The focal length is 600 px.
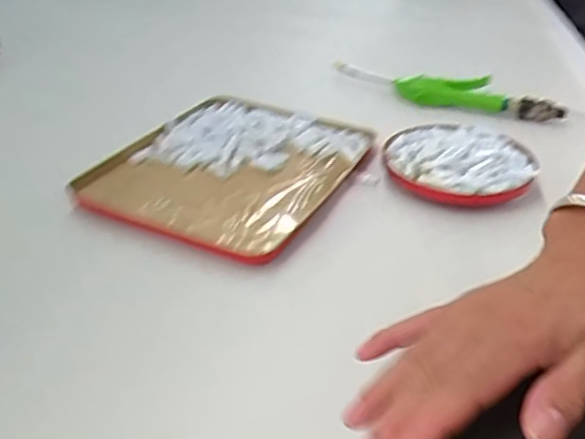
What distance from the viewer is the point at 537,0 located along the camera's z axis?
4.298 feet

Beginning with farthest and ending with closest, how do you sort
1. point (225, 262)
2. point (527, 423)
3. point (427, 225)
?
point (427, 225), point (225, 262), point (527, 423)

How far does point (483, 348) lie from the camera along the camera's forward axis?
0.27 meters

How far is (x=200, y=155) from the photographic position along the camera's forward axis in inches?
22.99

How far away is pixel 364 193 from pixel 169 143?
0.20 m

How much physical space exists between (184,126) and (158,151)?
5.5cm

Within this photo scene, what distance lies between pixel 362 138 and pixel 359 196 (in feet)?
0.33

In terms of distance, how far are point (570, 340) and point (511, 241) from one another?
0.25 m

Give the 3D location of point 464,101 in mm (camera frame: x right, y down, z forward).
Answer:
(196, -134, 689)

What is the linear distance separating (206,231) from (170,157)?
0.13 metres

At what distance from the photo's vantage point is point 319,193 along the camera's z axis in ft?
1.75

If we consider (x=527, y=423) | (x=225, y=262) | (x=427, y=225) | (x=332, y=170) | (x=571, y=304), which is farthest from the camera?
(x=332, y=170)

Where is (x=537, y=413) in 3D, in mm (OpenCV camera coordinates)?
(103, 81, 251)

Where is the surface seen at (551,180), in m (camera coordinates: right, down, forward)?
(0.278, -0.041, 0.648)

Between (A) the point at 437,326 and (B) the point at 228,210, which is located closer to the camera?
(A) the point at 437,326

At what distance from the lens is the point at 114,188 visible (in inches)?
20.53

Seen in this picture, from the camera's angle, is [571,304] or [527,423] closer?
[527,423]

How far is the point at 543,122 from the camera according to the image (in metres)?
0.66

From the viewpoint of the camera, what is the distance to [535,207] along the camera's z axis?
512 millimetres

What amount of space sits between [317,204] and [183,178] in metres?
0.13

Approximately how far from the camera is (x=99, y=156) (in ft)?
6.86

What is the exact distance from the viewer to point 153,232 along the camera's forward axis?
47.2cm

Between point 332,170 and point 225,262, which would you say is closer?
point 225,262
